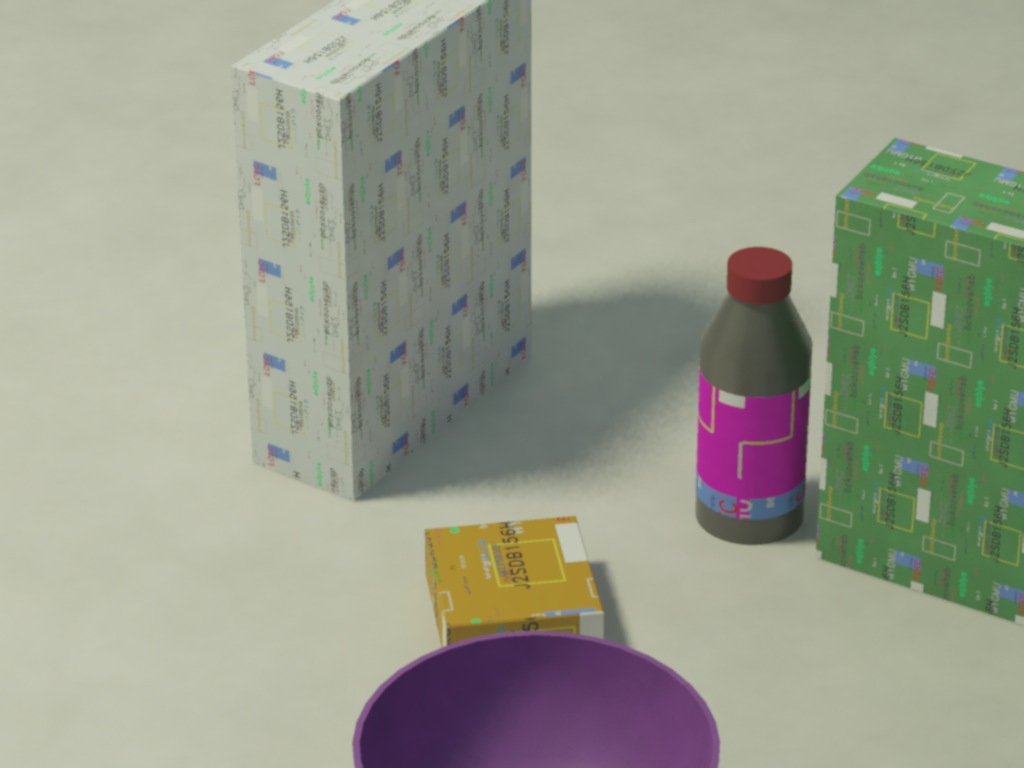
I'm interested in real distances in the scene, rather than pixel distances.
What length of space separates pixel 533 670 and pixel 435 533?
13.9 centimetres

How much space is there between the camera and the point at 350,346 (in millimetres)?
1586

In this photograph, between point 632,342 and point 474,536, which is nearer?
point 474,536

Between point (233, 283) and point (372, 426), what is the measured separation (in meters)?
0.210

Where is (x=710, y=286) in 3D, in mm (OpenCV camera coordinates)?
(106, -52, 1800)

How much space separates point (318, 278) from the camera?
157.4cm

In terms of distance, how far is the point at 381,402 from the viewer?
64.01 inches

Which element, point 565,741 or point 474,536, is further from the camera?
point 474,536

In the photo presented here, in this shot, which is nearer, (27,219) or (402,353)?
(402,353)

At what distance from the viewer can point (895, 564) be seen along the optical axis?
1.568m

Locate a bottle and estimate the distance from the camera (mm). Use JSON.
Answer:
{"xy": [753, 405], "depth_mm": 1558}

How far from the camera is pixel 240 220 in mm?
1585

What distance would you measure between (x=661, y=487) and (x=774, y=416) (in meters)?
0.100

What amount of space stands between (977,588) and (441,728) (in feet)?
0.902

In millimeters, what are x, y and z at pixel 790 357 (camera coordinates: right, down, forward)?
(128, -12, 1551)

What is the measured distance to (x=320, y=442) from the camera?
162.6 cm

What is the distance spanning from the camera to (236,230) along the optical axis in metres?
1.852

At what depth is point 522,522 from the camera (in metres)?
1.570
